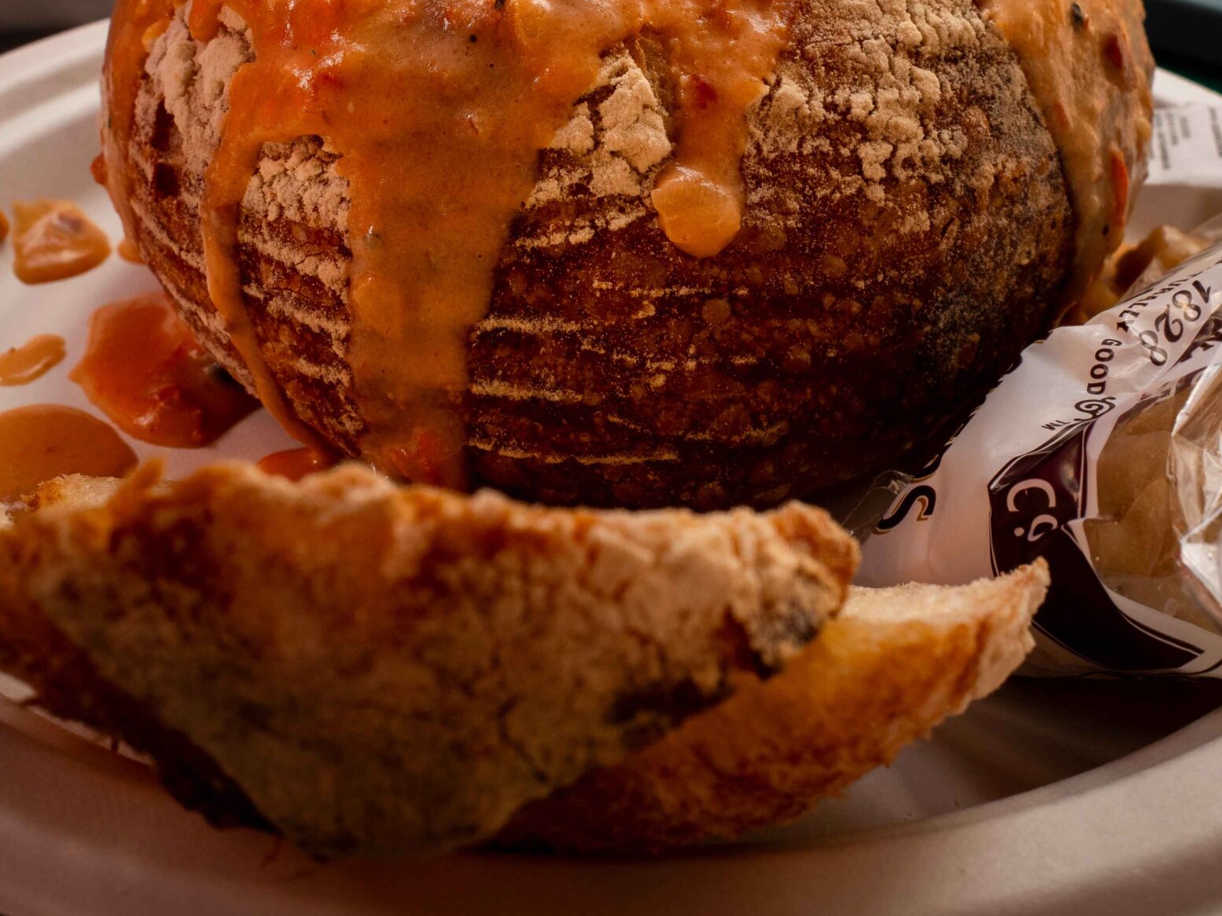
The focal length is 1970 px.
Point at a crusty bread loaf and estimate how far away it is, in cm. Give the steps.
Location: (595, 302)
Edges: (113, 166), (1142, 125)
Apparent size = sqrt((1142 - 113)**2 + (166 - 125)**2) = 1030 px
Actual size ~ 14.1 cm
Distance from the camera = focal length * actual size / apparent size = 1970 * 14.1 / 1030 = 27.0 cm
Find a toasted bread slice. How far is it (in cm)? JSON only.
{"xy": [350, 634], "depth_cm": 19.5}
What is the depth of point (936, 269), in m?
0.272
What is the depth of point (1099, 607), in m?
0.252
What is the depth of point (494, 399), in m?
0.264
